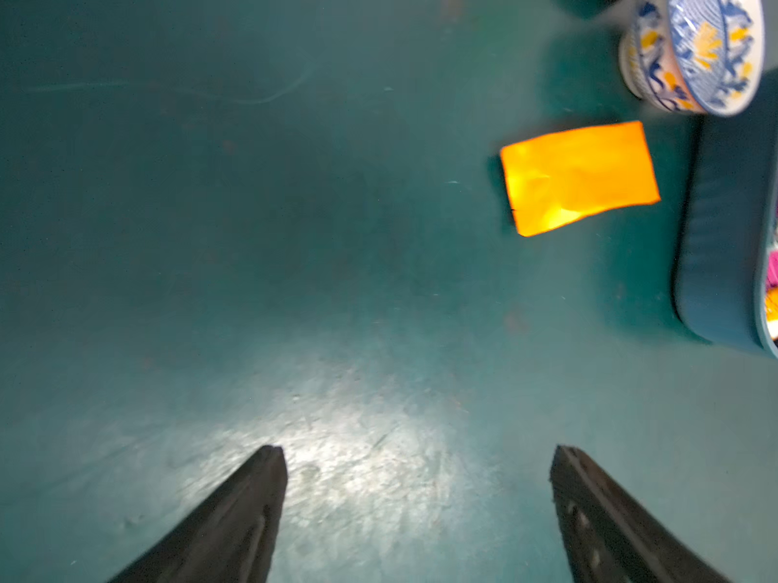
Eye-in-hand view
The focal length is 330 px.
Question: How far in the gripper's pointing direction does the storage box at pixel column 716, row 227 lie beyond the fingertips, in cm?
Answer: 19.7

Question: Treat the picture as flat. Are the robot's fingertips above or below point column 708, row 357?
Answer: below

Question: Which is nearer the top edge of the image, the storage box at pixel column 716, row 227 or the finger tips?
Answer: the storage box at pixel column 716, row 227

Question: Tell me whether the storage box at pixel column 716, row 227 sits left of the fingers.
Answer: no

